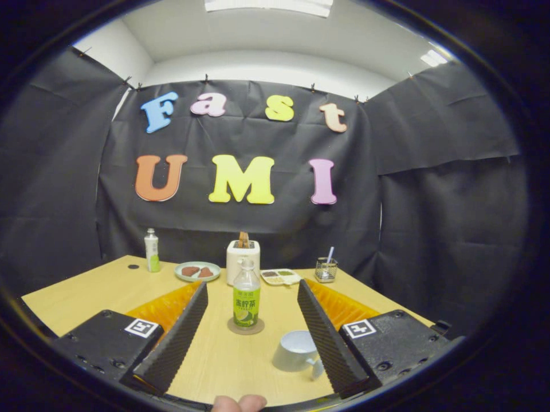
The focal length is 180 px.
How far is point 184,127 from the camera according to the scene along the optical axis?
92.2 centimetres

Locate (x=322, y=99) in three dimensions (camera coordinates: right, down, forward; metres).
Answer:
(0.384, -0.905, 1.125)

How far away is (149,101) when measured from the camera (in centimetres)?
84.9

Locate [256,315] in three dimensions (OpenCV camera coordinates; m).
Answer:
(-0.033, 0.293, 0.359)

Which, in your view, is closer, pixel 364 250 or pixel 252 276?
pixel 252 276

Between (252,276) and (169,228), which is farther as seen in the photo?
(169,228)

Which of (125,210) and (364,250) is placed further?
(364,250)

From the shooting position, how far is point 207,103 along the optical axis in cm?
95.2

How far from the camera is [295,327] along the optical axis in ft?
1.17

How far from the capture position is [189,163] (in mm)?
922

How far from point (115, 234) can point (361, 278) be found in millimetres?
1581

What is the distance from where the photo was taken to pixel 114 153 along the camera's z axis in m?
0.74

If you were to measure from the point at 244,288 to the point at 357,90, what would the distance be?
1.87 metres

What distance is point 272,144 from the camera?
1020 mm

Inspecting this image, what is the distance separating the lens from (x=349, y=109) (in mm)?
1151

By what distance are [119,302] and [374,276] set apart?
136.2 centimetres

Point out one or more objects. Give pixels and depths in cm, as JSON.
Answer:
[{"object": "coaster", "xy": [246, 328], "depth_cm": 33.8}]

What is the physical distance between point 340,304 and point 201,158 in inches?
40.30
